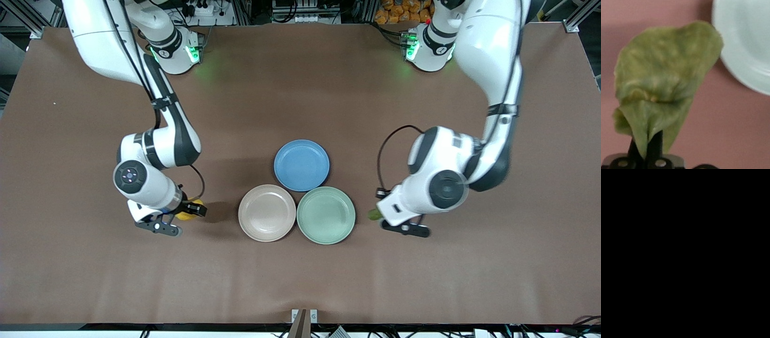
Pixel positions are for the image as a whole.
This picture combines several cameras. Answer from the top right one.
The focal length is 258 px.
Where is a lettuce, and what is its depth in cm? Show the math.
Position in the image: (663, 81)
Opposite edges: (627, 134), (684, 26)
Size in pixels = √((684 - 627)² + (134 - 26)²) = 122 px
Real size ≈ 8.1 cm
Distance = focal length · real size / size in pixels = 258 · 8.1 / 122 = 17.1 cm
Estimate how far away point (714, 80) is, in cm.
31.0
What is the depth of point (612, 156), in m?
0.134
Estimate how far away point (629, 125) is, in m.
0.148
